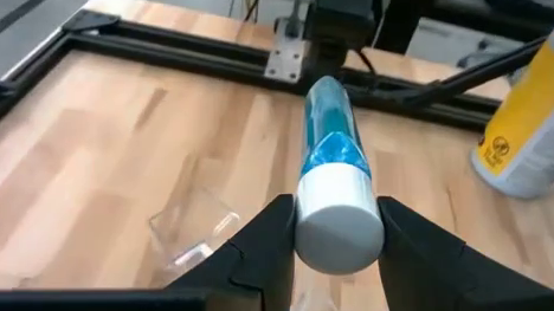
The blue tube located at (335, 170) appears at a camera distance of 4.0 inches.
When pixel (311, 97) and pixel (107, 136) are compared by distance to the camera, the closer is pixel (311, 97).
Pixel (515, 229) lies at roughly 17.7 inches from the camera.
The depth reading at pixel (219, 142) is 18.8 inches.
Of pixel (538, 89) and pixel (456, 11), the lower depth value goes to pixel (538, 89).
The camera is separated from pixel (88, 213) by 15.3 inches.
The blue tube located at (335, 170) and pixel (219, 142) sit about 15.3 inches from each other.
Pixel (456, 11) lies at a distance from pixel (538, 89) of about 16.6 inches.
